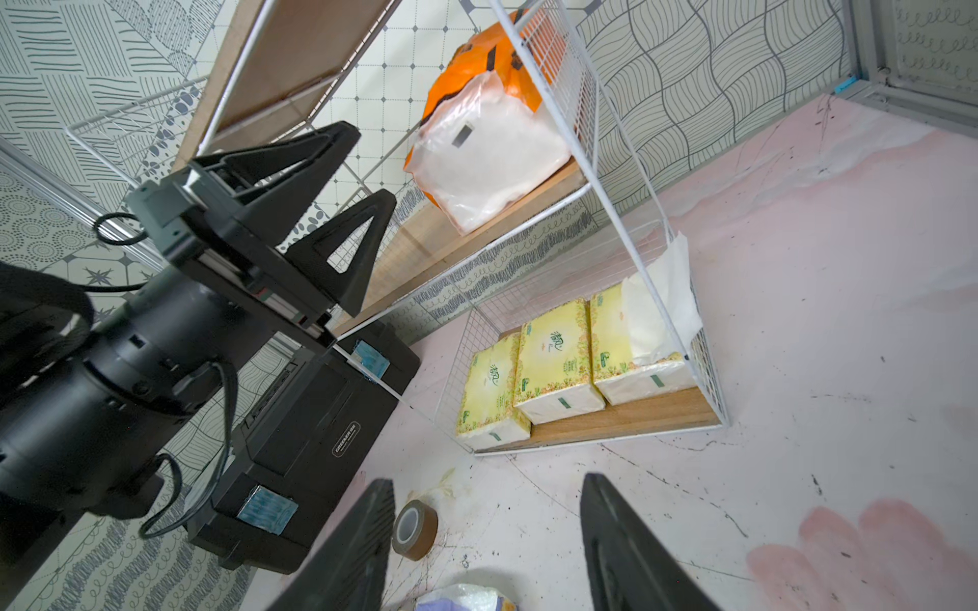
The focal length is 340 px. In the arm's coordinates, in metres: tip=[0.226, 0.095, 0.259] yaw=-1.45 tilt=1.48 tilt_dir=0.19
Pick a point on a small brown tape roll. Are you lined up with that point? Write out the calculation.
Small brown tape roll: pixel (415, 528)
Where the gripper would land if lowered vertically: below the image
Error right in the image ≈ -0.285 m
Error up in the image ≈ 0.156 m
Image right, in the arm's axes = (cos(yaw), sin(yaw)) = (cos(-1.45), sin(-1.45)) = (0.121, -0.993)
Image up, in the arm's axes = (-sin(yaw), cos(yaw)) = (0.993, 0.121)
Move = error right * image right + error up * image up = -0.285 * (0.121, -0.993) + 0.156 * (0.993, 0.121) = (0.120, 0.302) m
New position = tip + move = (0.226, 0.095) + (0.120, 0.302) = (0.346, 0.397) m
Distance to move = sqrt(0.120^2 + 0.302^2) = 0.325 m
Lined up (within 0.02 m)? 0.325 >= 0.02, so no
